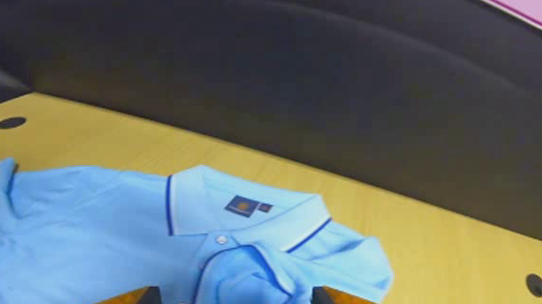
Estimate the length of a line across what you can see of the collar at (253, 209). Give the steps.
Real size ≈ 18.1 cm
Edge pixels: (166, 197), (329, 220)
Size in the image = √((329 − 166)² + (220 − 197)²) = 165 px
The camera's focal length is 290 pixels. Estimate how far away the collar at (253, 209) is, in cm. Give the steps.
Depth = focal length × real size ÷ size in the image = 290 × 18.1 ÷ 165 = 31.8 cm
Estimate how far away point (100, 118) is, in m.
0.43
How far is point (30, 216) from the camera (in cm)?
23.9
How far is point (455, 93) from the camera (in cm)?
21.5
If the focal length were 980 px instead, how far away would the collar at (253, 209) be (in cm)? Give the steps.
Depth = focal length × real size ÷ size in the image = 980 × 18.1 ÷ 165 = 107.5 cm
